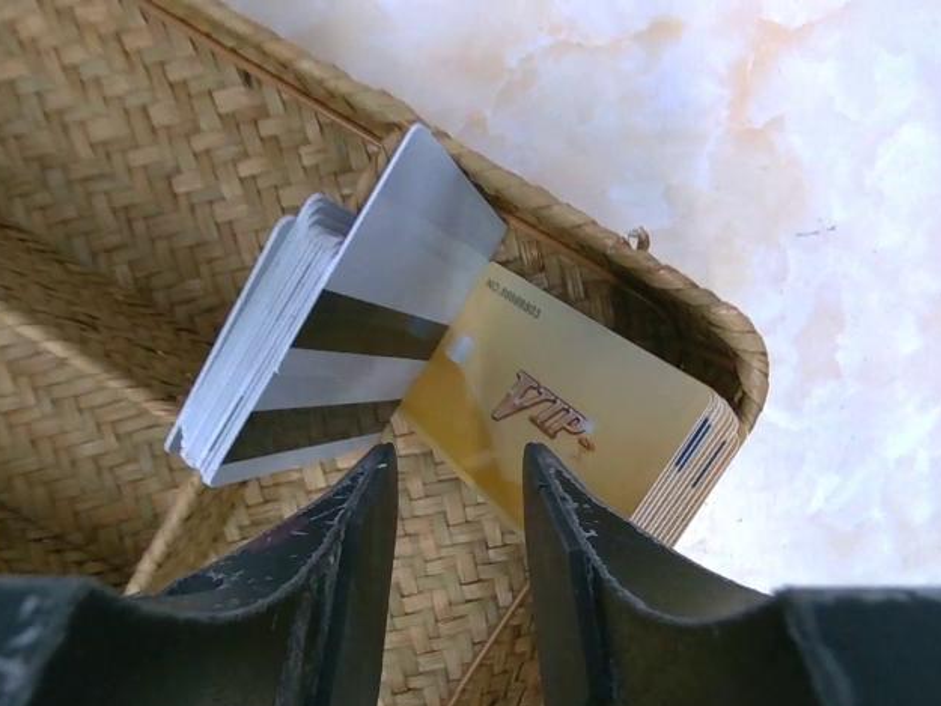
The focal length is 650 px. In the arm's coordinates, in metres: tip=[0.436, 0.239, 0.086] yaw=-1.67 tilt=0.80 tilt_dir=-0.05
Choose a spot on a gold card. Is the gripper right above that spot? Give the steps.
Gold card: at (577, 399)
Going straight down, the gripper lands at: (467, 430)
Gap right in the picture ~ 0.028 m
Gap up in the picture ~ 0.011 m
Picture right, in the arm's axes = (cos(yaw), sin(yaw)) = (cos(-1.67), sin(-1.67)) = (-0.099, -0.995)
Picture up, in the arm's axes = (-sin(yaw), cos(yaw)) = (0.995, -0.099)
Move = gap right * picture right + gap up * picture up = 0.028 * (-0.099, -0.995) + 0.011 * (0.995, -0.099) = (0.008, -0.029) m
Goal = tip + move = (0.436, 0.239) + (0.008, -0.029) = (0.444, 0.210) m
Length of the move = sqrt(0.008**2 + (-0.029)**2) = 0.030 m
Lined up (within 0.02 m)? 0.030 >= 0.02, so no
